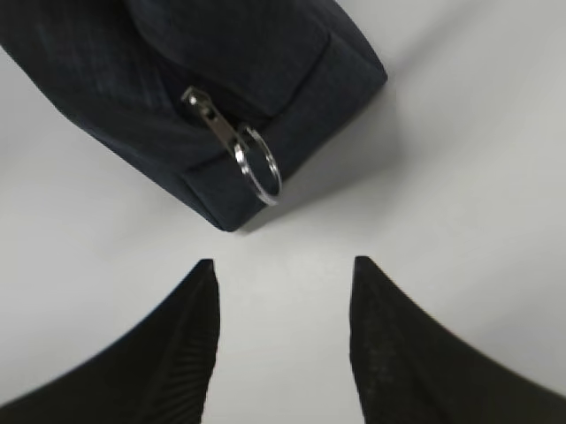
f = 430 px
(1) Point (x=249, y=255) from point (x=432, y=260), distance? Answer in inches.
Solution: Around 4.2 in.
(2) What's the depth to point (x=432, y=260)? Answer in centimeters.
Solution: Around 22.6 cm.
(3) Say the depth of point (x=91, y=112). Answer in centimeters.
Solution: Around 12.8 cm.
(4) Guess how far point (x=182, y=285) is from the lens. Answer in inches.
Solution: Around 3.9 in.
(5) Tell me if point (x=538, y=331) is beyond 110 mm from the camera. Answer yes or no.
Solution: Yes.
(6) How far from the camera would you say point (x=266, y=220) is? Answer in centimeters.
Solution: Around 26.7 cm.
